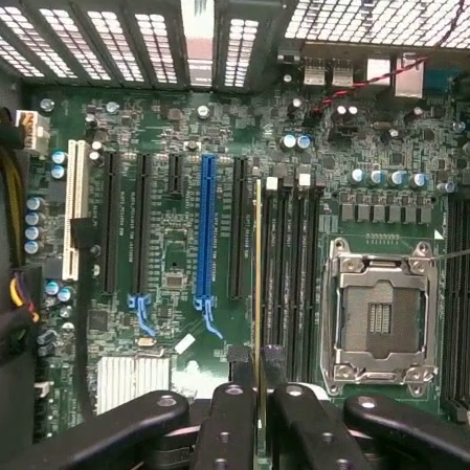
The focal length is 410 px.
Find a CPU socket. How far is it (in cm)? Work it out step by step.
Pixel: (379, 317)
Endpoints: (377, 383), (382, 255)
Span in the image = sqrt((382 - 377)**2 + (383 - 255)**2) = 128 px
Physical span ~ 8.3 cm
Depth = focal length * physical span / span in the image = 410 * 8.3 / 128 = 26.6 cm
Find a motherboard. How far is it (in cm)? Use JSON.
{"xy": [358, 189], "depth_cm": 27.1}
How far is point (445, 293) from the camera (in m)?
0.272
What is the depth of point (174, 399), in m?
0.102
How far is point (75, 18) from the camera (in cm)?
17.8
